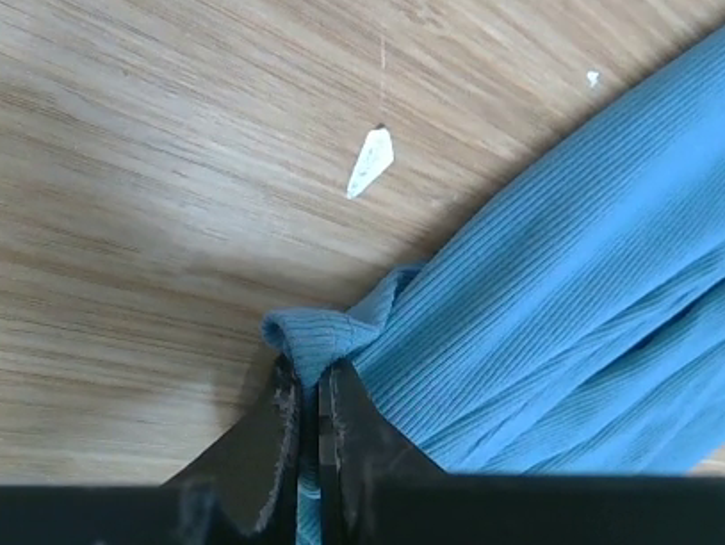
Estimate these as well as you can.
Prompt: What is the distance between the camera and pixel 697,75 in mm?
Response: ~197 millimeters

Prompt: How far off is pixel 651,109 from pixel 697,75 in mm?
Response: ~20 millimeters

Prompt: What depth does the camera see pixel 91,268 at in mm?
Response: ~126 millimeters

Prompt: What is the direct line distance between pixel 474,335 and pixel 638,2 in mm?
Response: ~98 millimeters

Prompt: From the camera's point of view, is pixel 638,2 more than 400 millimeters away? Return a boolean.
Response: false

